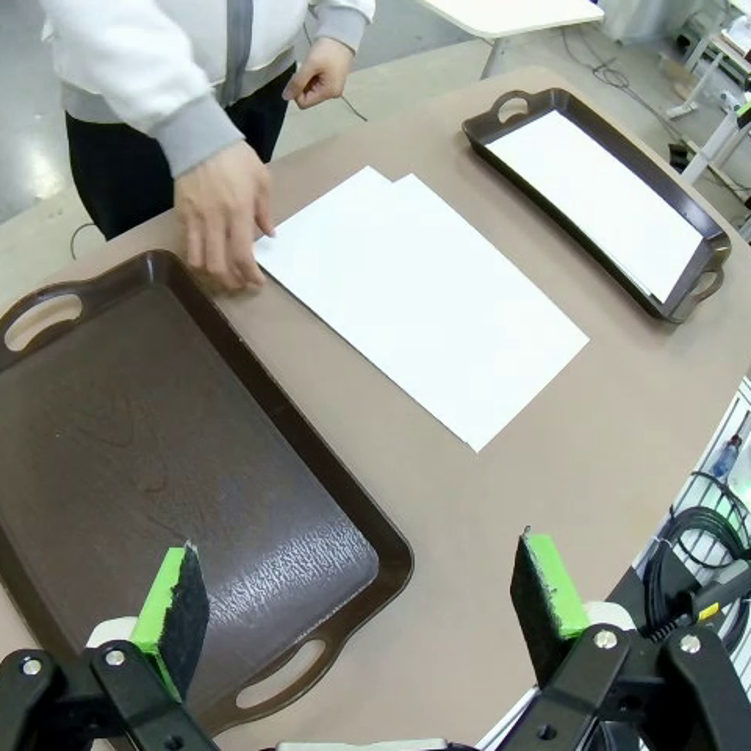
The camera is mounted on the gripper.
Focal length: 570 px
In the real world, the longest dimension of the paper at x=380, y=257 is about 0.32 meters.
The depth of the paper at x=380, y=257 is 0.60 meters.
